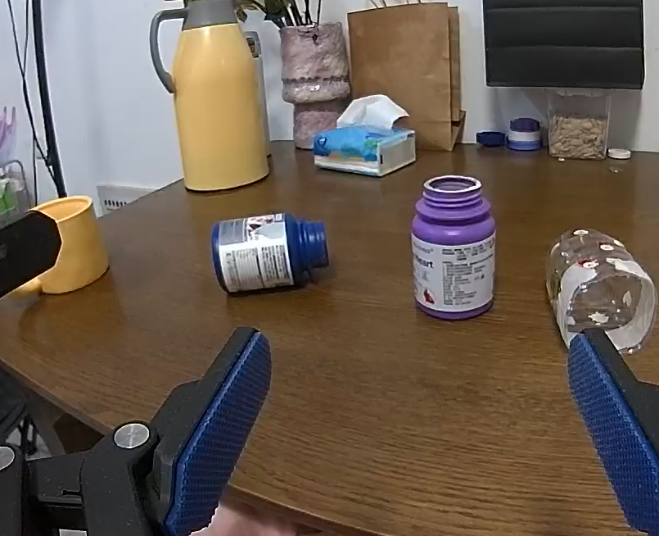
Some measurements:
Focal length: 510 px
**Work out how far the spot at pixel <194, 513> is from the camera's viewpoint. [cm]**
The depth is 7.7 centimeters.

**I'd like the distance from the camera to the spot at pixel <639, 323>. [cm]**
That's 29.1 centimeters.

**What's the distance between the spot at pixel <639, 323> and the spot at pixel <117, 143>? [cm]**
Close to 145.3 centimeters.

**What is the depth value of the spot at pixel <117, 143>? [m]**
It's 1.396 meters away.

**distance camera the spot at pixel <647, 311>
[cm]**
Approximately 28.7 centimeters.

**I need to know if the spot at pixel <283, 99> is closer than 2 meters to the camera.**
Yes

